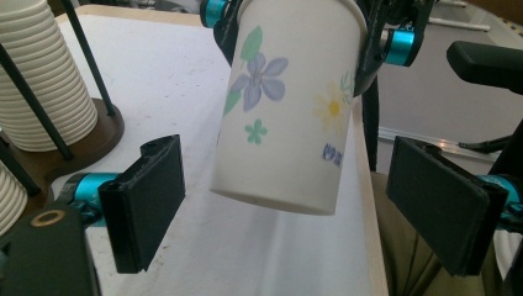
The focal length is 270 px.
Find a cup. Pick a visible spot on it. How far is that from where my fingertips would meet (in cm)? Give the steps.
Where the fingertips would meet: pixel (284, 165), depth ≈ 11.4 cm
Cup: pixel (290, 105), depth ≈ 9.5 cm
Ahead = object depth − fingertip depth = 9.5 − 11.4 = -1.9 cm
Right of the fingertips ≈ 0.1 cm
Down from the fingertips ≈ -2.2 cm
Total distance = √(ahead² + right² + down²) = √((-1.9)² + 0.1² + (-2.2)²) = 2.9 cm
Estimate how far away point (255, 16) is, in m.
0.105
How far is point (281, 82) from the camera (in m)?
0.096
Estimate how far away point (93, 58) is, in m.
0.237
